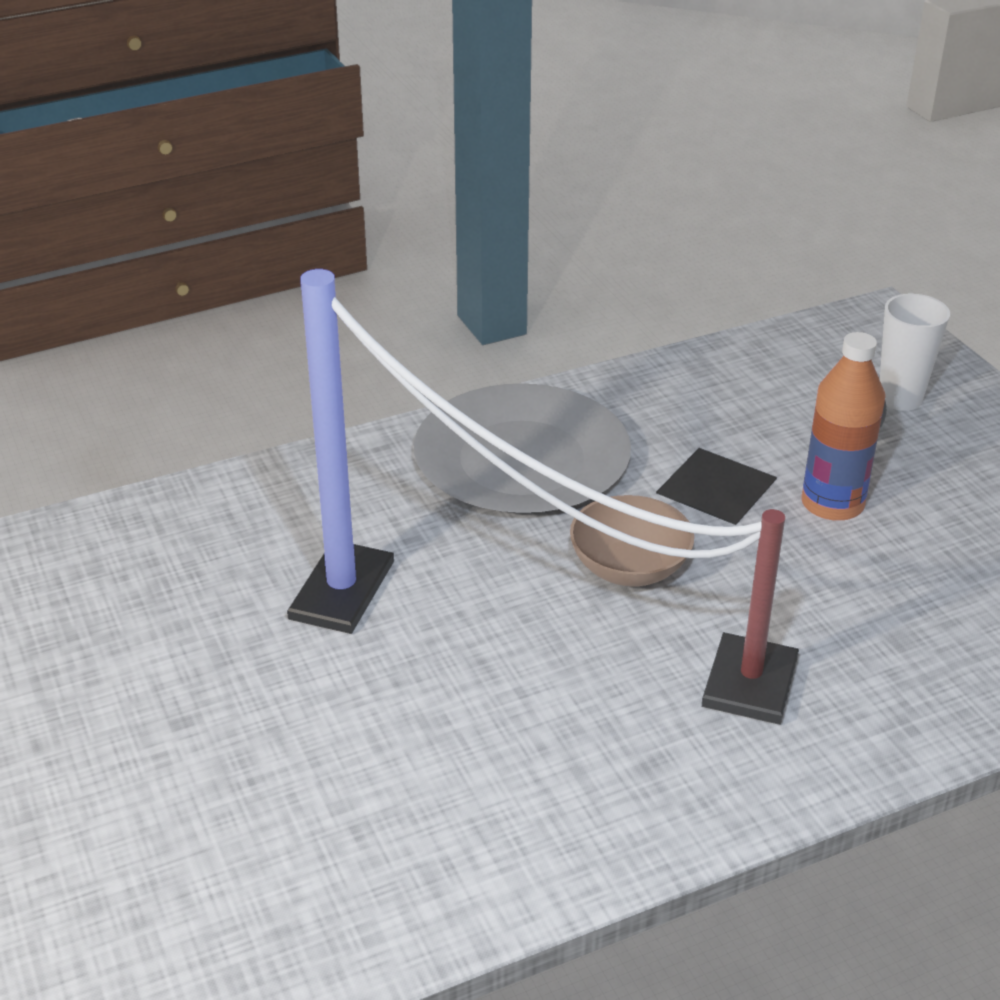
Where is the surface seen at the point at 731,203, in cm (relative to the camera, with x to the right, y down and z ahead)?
(56.1, -71.8, 382.1)

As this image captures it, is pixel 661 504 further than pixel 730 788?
Yes

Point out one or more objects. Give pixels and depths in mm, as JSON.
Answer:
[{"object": "plate", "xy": [536, 431], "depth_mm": 1676}, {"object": "cup", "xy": [910, 347], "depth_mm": 1657}]

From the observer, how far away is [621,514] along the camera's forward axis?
1.536m

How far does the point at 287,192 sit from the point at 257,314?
0.269 m

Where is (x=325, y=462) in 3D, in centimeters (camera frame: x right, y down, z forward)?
(-15.2, -3.3, 137.1)

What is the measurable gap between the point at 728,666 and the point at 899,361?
0.470m

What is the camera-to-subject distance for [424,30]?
15.302 ft

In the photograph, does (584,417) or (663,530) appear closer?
(663,530)

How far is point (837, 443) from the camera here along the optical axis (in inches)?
59.47

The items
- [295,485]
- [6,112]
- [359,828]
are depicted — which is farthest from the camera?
[6,112]

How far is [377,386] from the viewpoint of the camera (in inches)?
126.06

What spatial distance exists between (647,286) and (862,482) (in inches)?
79.64

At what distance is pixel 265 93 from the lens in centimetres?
316.7

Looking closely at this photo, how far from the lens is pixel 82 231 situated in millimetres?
3196

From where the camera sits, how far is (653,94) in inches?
169.86

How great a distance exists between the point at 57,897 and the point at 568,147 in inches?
123.65

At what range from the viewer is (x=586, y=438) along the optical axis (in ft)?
5.449
